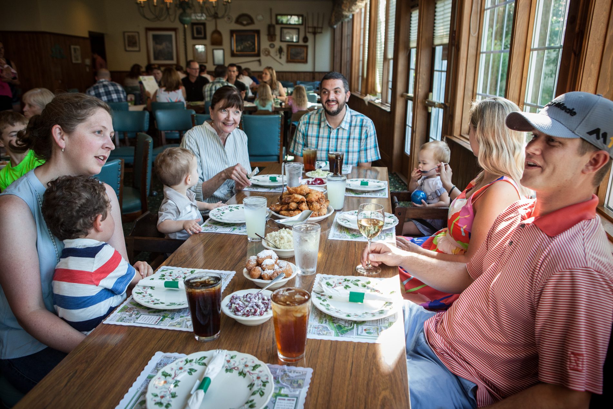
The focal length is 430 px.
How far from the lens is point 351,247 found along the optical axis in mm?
1608

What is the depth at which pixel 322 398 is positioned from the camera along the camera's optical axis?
85cm

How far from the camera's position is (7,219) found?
126 cm

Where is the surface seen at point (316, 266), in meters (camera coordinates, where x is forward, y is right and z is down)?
(1.41, 0.03, 0.20)

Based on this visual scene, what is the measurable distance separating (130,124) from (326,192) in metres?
3.29

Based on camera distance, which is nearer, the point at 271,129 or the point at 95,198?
the point at 95,198

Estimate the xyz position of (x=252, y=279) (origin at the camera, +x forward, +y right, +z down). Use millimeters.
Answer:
(1243, -154, 213)

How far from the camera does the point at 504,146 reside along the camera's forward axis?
1709mm

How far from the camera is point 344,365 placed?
0.94 m

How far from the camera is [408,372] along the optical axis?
3.95 feet

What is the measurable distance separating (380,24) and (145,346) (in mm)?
7231

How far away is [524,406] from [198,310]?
76 cm

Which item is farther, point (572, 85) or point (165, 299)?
point (572, 85)

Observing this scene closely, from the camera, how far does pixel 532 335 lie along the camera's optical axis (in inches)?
41.4

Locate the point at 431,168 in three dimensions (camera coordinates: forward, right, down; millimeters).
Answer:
(2973, 856, -247)

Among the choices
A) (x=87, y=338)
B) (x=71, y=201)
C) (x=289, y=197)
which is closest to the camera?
(x=87, y=338)

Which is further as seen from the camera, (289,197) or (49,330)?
(289,197)

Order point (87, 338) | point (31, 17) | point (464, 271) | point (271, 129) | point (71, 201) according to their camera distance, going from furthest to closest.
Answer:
point (31, 17), point (271, 129), point (464, 271), point (71, 201), point (87, 338)

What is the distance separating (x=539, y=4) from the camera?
2.77m

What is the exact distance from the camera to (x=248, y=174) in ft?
9.23

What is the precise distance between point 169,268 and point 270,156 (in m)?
3.40

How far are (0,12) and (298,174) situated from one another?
431 inches

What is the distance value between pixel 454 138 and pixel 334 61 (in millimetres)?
10898
